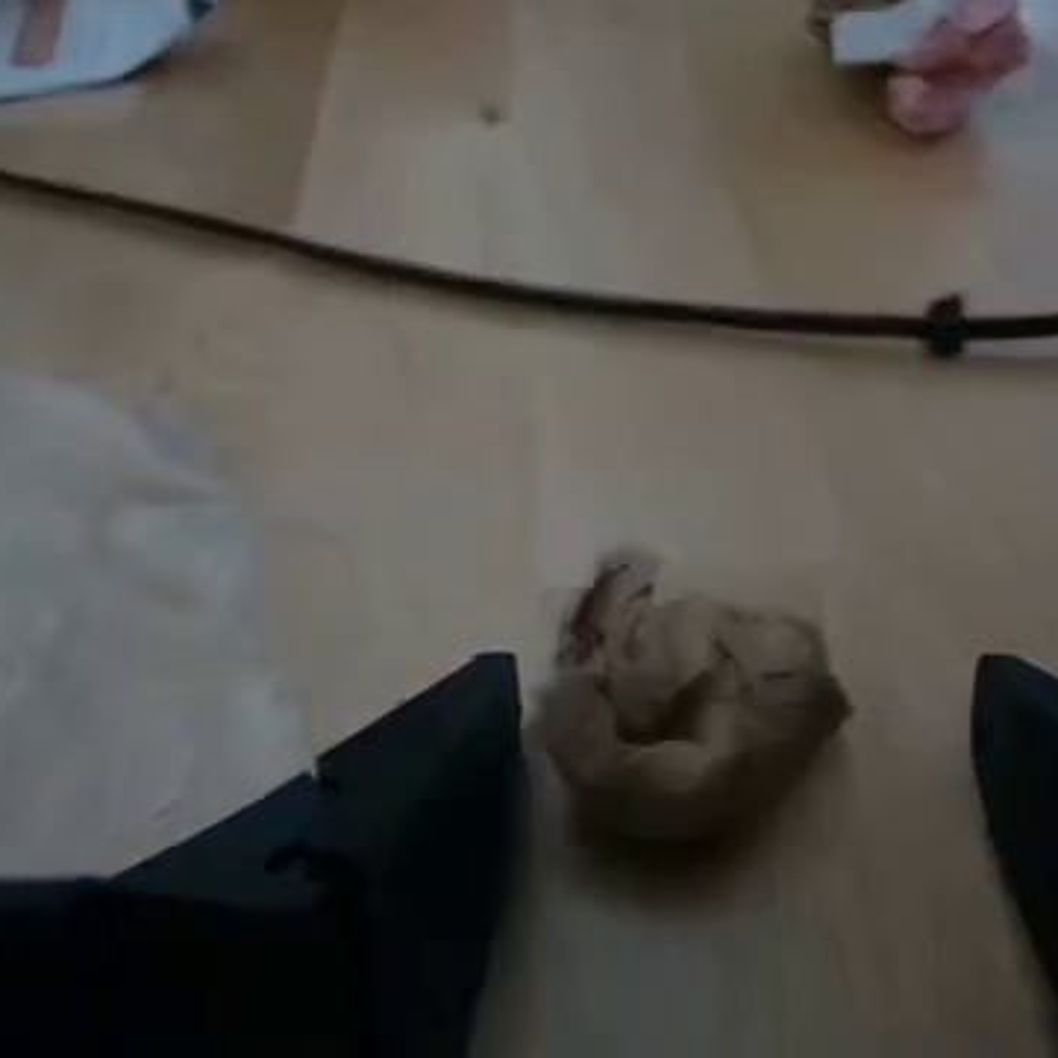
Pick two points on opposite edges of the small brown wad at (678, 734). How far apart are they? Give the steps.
Physical span ~ 2.6 cm
Edges: (635, 838), (734, 602)
Apparent span = sqrt((734 - 635)**2 + (838 - 602)**2) = 256 px
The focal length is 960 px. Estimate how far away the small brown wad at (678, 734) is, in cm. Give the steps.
Depth = focal length * physical span / apparent span = 960 * 2.6 / 256 = 9.8 cm
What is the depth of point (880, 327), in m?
0.15
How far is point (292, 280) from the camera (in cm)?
17.2
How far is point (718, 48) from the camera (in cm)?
22.9
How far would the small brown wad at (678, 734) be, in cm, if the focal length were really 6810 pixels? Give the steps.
Depth = focal length * physical span / apparent span = 6810 * 2.6 / 256 = 69.2 cm
